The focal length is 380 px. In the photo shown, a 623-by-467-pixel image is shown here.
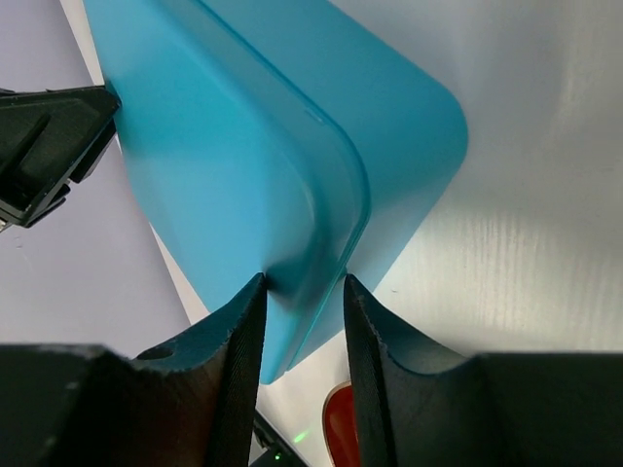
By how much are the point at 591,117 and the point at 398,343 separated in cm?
8.4

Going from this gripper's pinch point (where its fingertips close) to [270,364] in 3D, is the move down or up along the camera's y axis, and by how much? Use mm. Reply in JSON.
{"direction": "down", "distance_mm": 41}

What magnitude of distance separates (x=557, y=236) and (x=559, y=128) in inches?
1.40

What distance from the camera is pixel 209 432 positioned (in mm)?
66

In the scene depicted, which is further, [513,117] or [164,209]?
[164,209]

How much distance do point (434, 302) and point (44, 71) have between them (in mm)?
569

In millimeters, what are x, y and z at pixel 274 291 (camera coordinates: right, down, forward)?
(-14, 22, 141)

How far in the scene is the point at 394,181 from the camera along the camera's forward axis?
4.39 inches

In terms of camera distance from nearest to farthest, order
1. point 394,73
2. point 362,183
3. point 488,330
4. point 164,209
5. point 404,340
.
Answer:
point 404,340, point 362,183, point 394,73, point 488,330, point 164,209

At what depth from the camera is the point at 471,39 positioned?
4.68 inches

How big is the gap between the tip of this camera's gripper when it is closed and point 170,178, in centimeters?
9.1

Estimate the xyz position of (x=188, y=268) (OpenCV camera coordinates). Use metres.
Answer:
(-0.077, 0.022, 0.235)

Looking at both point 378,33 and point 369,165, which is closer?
point 369,165

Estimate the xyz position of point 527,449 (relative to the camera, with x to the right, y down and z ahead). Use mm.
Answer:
(18, 18, 31)

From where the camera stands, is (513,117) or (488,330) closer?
(513,117)

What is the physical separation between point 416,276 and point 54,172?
20.3 cm

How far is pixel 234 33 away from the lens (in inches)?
4.91

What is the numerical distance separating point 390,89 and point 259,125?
46 millimetres

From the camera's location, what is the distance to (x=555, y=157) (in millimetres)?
115

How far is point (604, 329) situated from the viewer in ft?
0.410

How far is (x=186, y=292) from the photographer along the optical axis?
2.066 feet

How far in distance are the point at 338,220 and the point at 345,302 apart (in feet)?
0.144

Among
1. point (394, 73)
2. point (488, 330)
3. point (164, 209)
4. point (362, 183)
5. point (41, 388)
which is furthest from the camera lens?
point (164, 209)

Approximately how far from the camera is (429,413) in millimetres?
53

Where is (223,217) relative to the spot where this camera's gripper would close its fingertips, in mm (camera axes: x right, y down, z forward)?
(-33, -24, 5)

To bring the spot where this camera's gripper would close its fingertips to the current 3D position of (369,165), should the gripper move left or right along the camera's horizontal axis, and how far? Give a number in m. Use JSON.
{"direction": "right", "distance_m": 0.018}

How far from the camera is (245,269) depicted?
156mm
